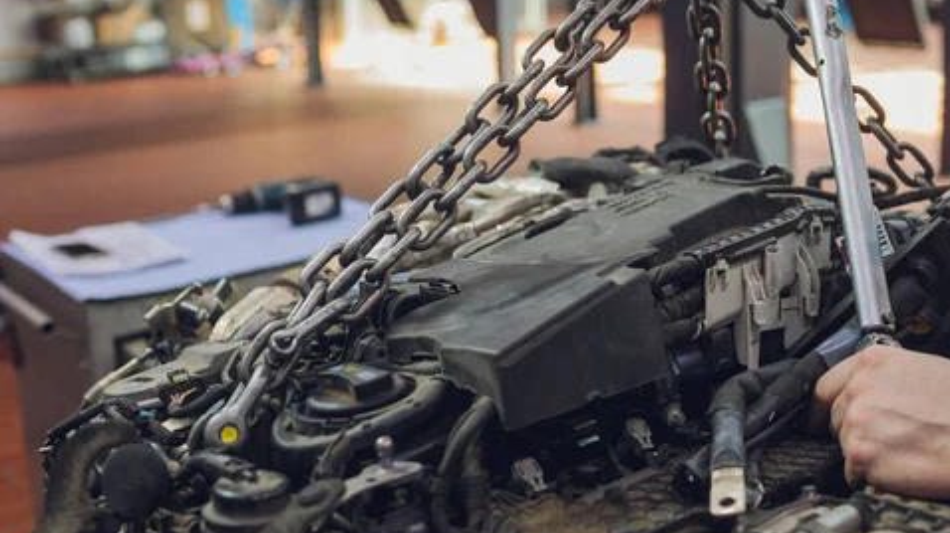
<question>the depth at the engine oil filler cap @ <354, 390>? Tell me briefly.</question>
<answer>About 1.52 meters.</answer>
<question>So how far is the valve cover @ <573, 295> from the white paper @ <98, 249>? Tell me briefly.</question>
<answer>~1.37 meters</answer>
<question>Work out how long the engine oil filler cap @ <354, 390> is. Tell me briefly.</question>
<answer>I make the engine oil filler cap @ <354, 390> about 0.09 meters.</answer>
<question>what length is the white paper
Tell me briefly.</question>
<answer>It's about 0.26 meters long.</answer>
